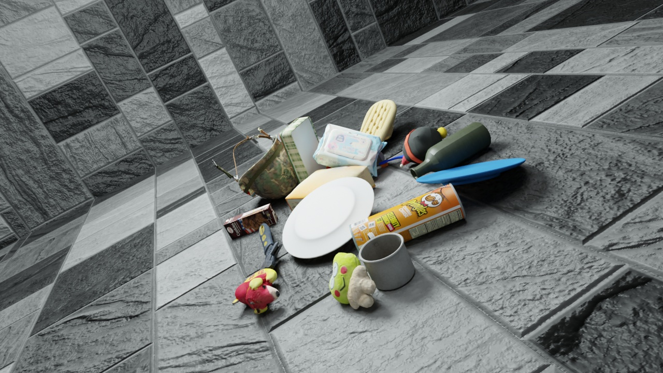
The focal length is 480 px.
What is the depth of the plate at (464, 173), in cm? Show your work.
Endpoints: (417, 182), (525, 160)
Real size ≈ 23.2 cm
Size in the image = √((525 - 417)² + (182 - 160)²) = 110 px
Depth = focal length · real size / size in the image = 480 · 23.2 / 110 = 101.2 cm
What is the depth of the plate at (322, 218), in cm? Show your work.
Endpoints: (290, 254), (365, 180)
Real size ≈ 24.1 cm
Size in the image = √((365 - 290)² + (254 - 180)²) = 105 px
Depth = focal length · real size / size in the image = 480 · 24.1 / 105 = 110.2 cm
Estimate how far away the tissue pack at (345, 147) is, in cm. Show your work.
Endpoints: (313, 155), (377, 172)
Real size ≈ 18.3 cm
Size in the image = √((377 - 313)² + (172 - 155)²) = 66 px
Depth = focal length · real size / size in the image = 480 · 18.3 / 66 = 133.1 cm
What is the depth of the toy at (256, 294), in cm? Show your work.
Endpoints: (234, 292), (279, 292)
Real size ≈ 9.2 cm
Size in the image = 279 - 234 = 45 px
Depth = focal length · real size / size in the image = 480 · 9.2 / 45 = 98.1 cm
